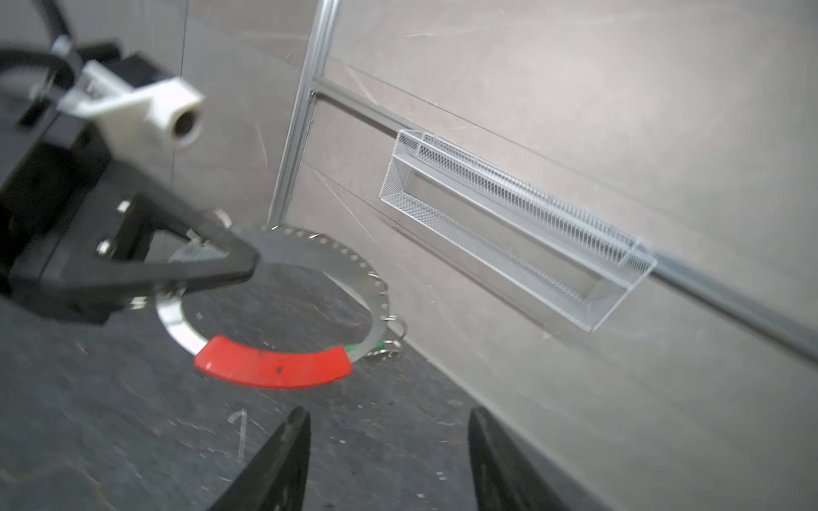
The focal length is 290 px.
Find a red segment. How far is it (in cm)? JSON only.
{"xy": [226, 359], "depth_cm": 15.2}
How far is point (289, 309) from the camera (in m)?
0.65
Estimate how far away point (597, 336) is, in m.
0.55
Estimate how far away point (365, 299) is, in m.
0.20
